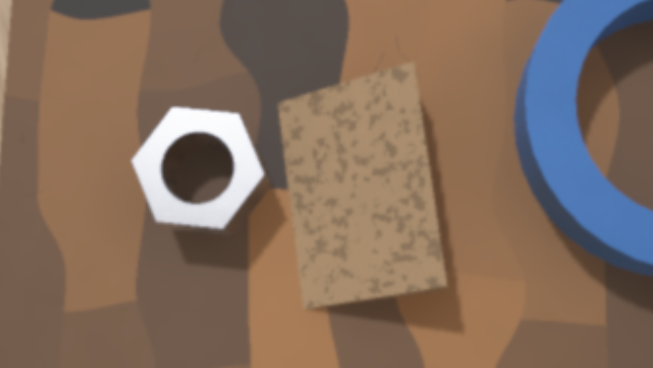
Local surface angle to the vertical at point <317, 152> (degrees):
63 deg
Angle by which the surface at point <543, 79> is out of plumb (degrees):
90 deg
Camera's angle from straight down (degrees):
11 deg
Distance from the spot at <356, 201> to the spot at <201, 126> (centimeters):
5.8 cm
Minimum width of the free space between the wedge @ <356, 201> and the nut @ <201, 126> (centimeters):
0.6 cm
